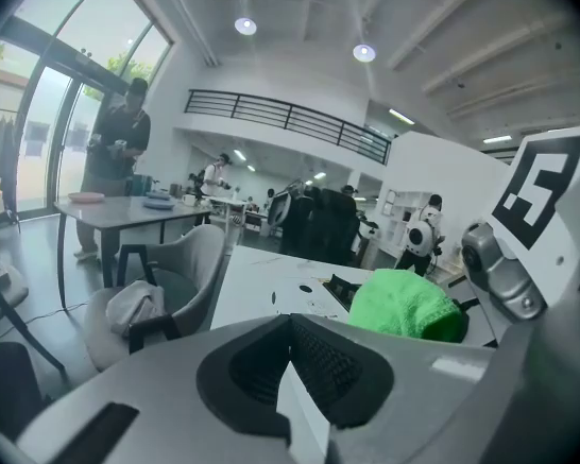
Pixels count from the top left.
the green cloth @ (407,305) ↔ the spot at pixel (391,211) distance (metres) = 3.9
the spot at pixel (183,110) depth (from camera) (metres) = 3.5
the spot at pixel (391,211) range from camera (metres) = 3.2
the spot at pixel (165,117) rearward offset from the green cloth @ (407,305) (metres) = 2.9
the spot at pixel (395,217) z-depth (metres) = 3.1
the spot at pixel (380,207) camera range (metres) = 3.7
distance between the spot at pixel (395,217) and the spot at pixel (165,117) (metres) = 6.0
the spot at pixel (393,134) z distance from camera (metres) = 4.2
